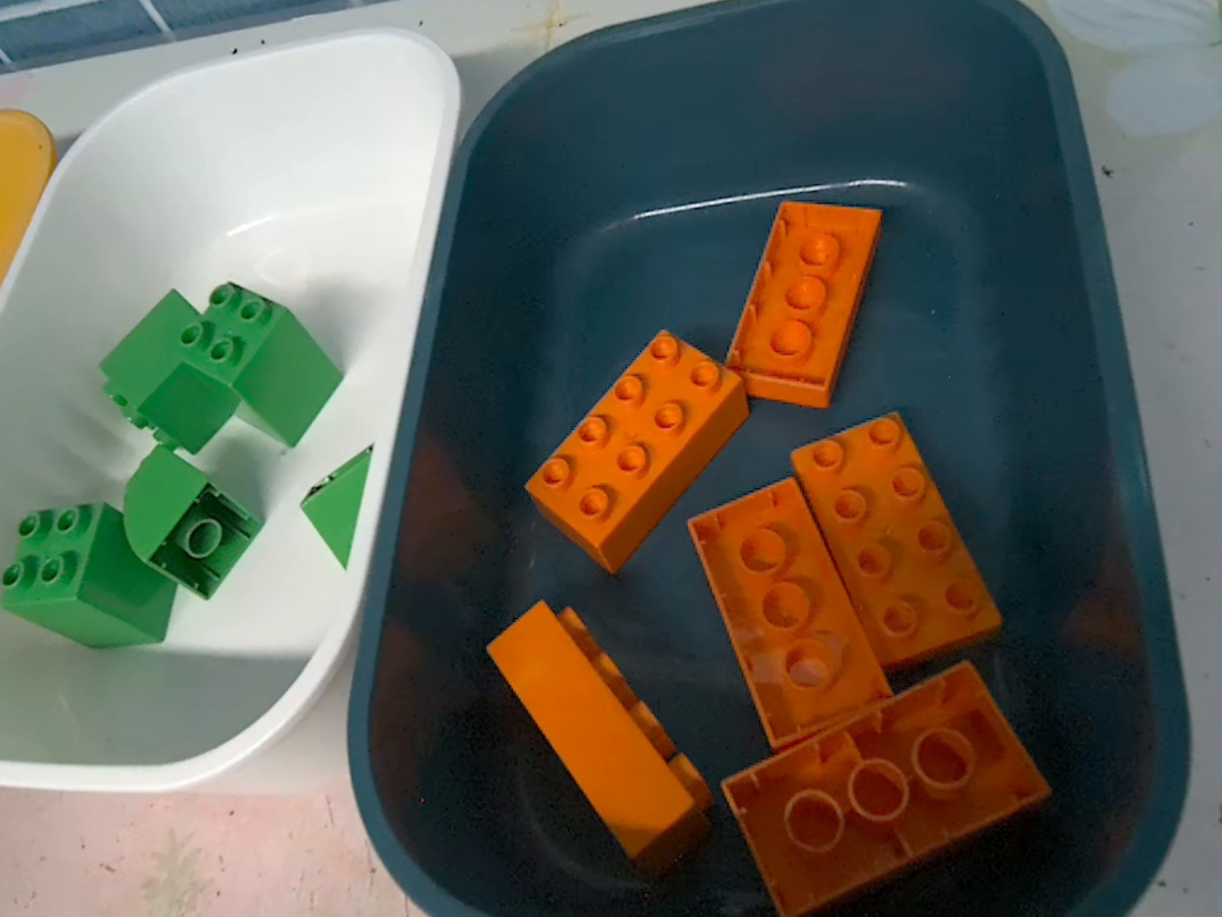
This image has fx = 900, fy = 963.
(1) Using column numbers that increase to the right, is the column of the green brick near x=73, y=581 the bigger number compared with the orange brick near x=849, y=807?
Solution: no
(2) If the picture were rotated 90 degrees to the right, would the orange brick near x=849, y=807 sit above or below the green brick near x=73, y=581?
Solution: below
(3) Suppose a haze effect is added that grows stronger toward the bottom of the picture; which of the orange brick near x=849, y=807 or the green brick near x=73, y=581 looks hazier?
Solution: the orange brick
